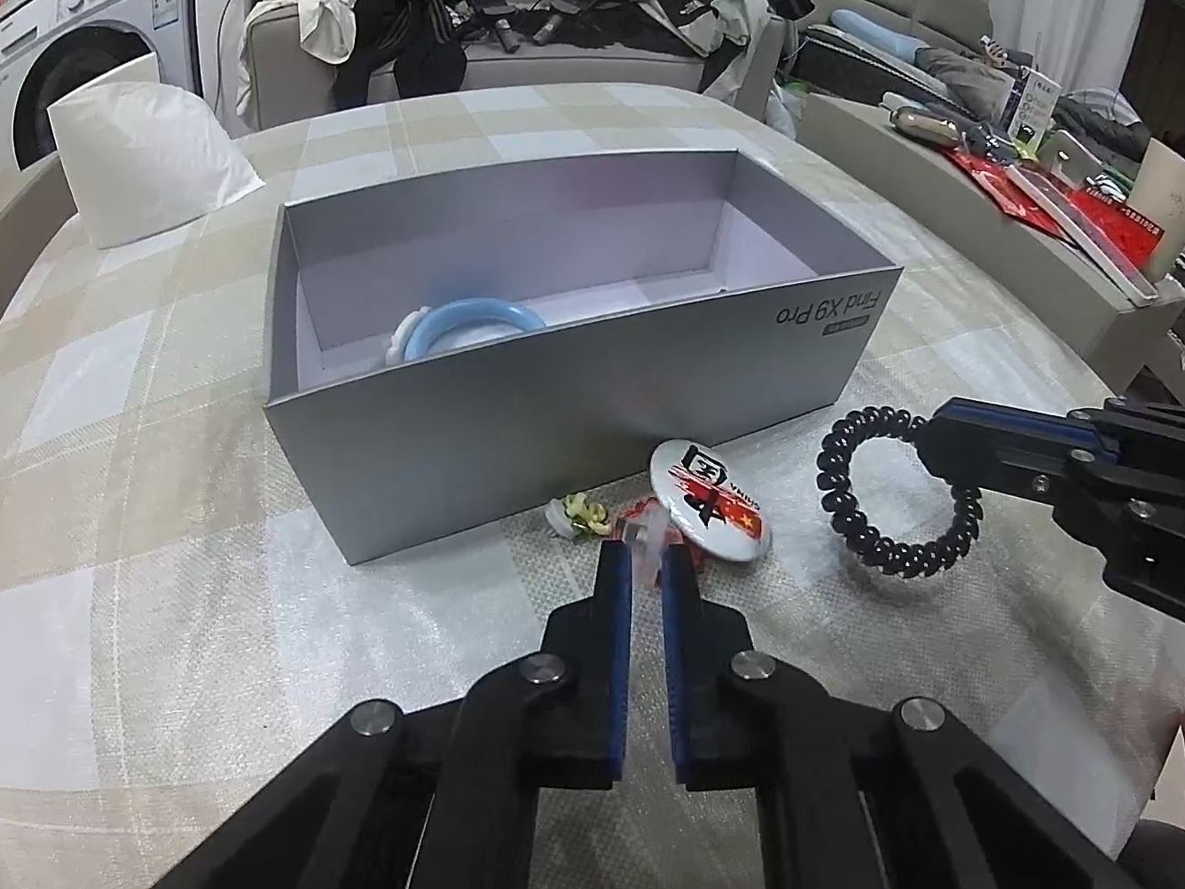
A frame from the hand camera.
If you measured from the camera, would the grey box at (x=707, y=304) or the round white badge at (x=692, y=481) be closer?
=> It's the grey box.
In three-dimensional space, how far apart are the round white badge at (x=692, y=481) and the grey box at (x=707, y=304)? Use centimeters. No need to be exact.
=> roughly 5 cm
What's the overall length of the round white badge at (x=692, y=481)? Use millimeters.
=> Looks like 41 mm.
